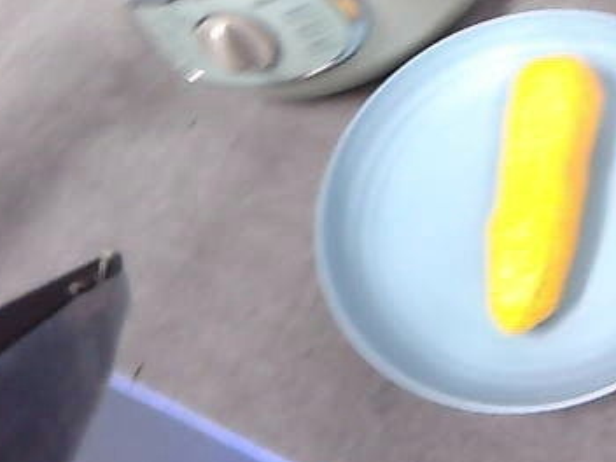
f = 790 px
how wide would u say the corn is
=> In reality, the corn is 3.7 centimeters wide.
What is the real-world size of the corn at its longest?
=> Lengthwise, the corn comes in at around 12.6 centimeters.
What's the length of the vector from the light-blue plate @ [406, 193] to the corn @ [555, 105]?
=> Between the light-blue plate @ [406, 193] and the corn @ [555, 105], the distance is 9.3 centimeters.
